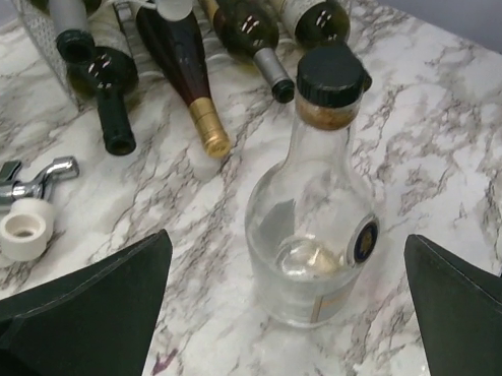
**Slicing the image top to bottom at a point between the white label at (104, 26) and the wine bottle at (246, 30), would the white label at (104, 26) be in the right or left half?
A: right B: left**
B

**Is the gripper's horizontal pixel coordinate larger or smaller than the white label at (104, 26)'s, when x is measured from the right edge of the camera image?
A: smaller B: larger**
A

